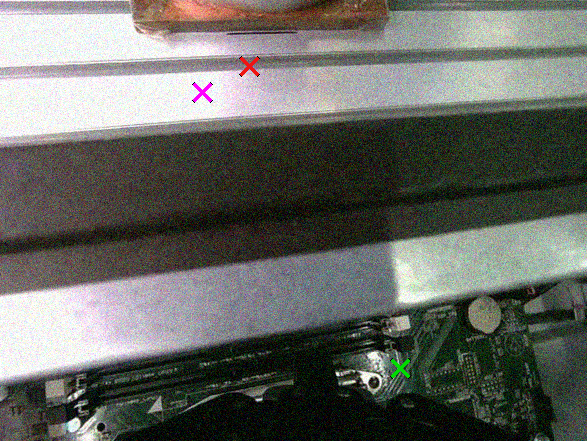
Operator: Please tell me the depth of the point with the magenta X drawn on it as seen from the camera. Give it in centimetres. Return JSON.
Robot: {"value_cm": 21.3}
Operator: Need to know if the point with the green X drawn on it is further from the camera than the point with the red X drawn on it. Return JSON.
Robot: {"value": false}
